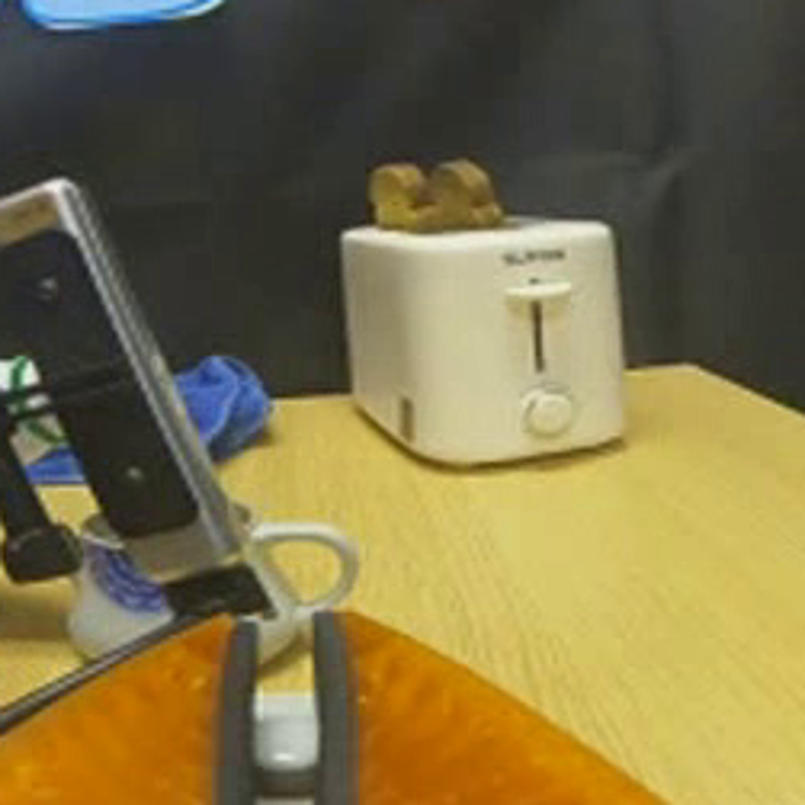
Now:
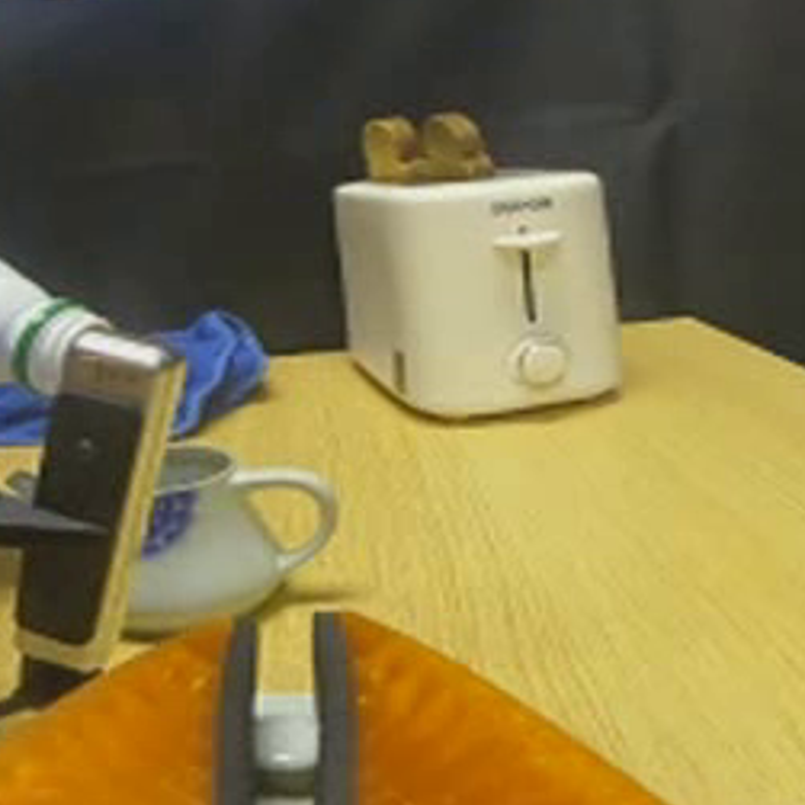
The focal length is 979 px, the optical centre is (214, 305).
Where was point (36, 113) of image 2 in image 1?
[42, 150]
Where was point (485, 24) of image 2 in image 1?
[494, 68]
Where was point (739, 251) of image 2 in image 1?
[742, 300]
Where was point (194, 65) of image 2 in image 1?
[202, 106]
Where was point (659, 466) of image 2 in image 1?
[666, 514]
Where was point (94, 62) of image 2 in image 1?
[102, 100]
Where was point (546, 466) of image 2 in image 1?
[555, 514]
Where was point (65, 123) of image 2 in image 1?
[71, 161]
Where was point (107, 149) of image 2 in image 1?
[114, 188]
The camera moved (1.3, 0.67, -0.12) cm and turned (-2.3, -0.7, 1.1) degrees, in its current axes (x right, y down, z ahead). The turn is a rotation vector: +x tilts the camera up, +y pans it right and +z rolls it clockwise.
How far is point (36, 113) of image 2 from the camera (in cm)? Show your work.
In image 1: (42, 150)
Lens distortion: too large to triangulate
Depth by eye ≈ 74.5 cm
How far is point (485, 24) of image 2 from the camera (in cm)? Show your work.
In image 1: (494, 68)
Lens distortion: too large to triangulate
Depth by eye ≈ 73.1 cm
